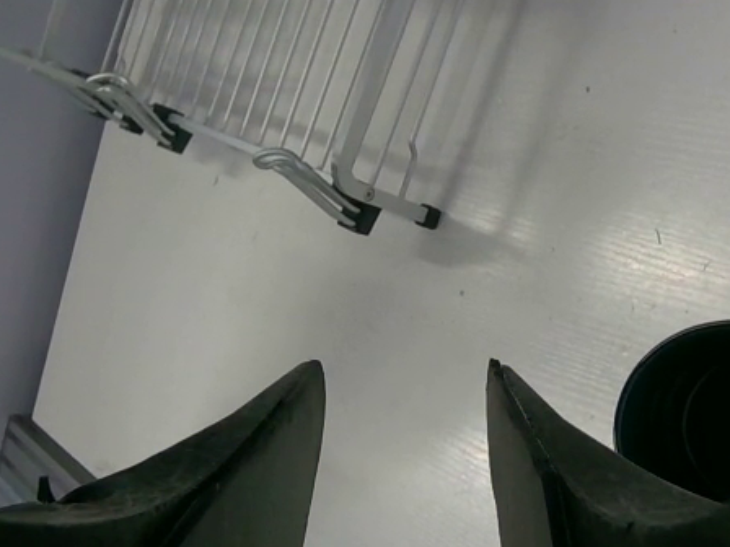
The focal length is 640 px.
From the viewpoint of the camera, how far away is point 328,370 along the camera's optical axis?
1.508ft

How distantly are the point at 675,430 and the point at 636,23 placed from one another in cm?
22.2

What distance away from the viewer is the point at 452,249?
15.97 inches

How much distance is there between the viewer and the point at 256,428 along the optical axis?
10.2 cm

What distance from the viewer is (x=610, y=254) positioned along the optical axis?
1.109 ft

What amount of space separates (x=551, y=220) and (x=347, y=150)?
123 millimetres

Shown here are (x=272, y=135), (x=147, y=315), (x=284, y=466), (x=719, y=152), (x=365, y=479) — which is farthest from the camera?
(x=147, y=315)

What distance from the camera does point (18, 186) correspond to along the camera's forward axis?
71.5 centimetres

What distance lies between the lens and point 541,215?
1.210 ft

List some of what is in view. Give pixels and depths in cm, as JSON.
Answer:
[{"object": "table", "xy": [382, 287], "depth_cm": 43.9}]

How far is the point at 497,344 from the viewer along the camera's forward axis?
0.38 metres

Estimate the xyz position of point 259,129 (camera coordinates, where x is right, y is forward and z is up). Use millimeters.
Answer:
(-87, 550, 120)

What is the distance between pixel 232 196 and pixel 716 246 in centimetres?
38.8

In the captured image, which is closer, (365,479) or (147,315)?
(365,479)

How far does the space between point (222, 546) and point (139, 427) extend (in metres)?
0.57

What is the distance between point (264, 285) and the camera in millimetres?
517

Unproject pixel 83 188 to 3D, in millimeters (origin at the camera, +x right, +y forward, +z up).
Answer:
(-318, 764, 97)

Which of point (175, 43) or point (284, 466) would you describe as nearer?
point (284, 466)
